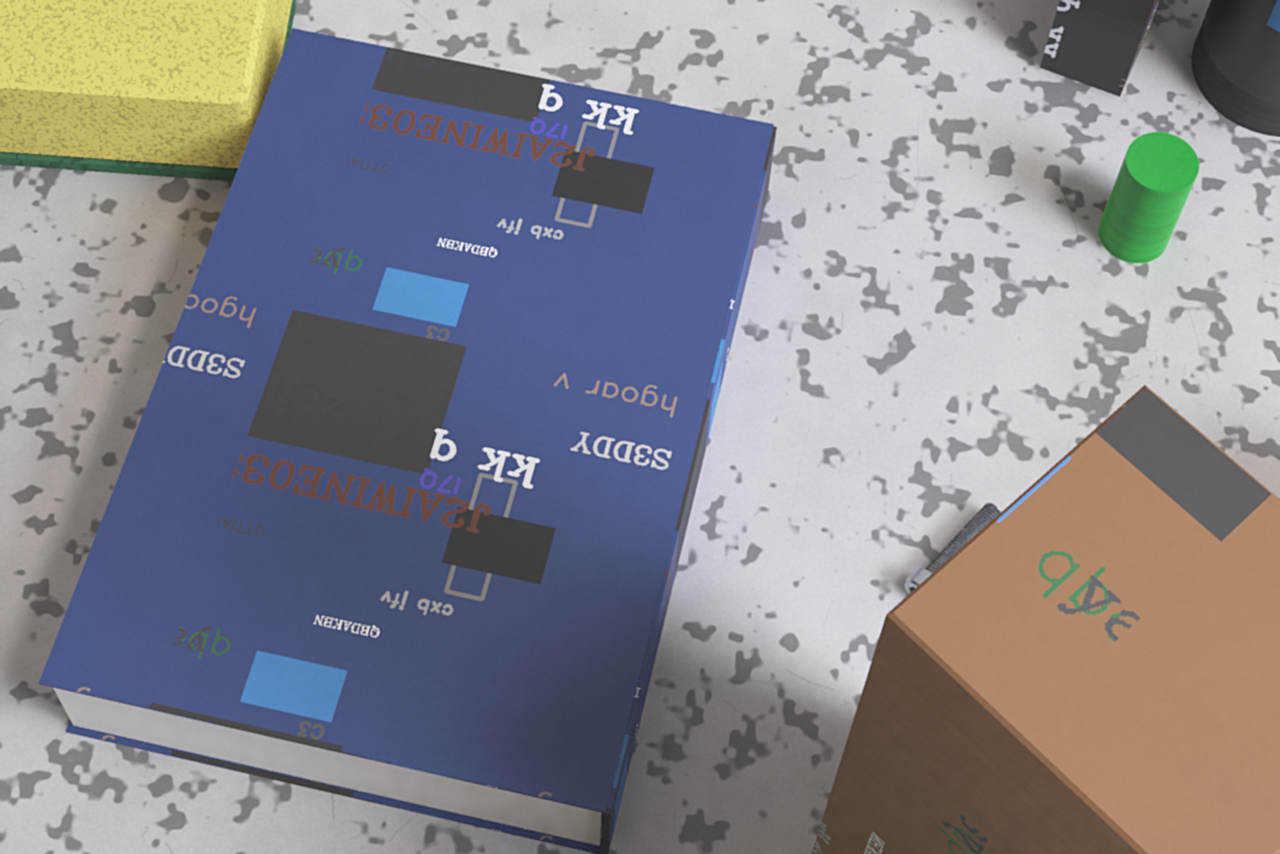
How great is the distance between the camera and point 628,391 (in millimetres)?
578

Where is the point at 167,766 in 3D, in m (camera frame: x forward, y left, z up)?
(0.559, 0.121, -0.087)

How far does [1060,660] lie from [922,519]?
0.233 metres

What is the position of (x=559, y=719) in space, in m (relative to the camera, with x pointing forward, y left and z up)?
(0.533, 0.020, -0.071)

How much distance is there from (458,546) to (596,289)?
0.278ft

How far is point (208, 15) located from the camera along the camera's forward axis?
625mm

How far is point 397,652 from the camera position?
0.540 meters

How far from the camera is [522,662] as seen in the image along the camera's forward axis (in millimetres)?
540

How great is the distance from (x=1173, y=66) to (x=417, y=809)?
0.328 meters

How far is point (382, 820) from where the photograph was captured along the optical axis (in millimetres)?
554

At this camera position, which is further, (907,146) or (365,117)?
(907,146)

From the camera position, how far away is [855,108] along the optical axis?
2.186 feet

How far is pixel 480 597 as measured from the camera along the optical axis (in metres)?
0.548

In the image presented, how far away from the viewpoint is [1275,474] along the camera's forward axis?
23.99 inches

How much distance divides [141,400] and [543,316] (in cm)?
11.7

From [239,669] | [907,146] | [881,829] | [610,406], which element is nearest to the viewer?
[881,829]

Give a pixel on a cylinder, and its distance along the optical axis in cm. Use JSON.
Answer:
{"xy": [1148, 197], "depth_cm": 61.4}

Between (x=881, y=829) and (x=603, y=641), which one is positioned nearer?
(x=881, y=829)
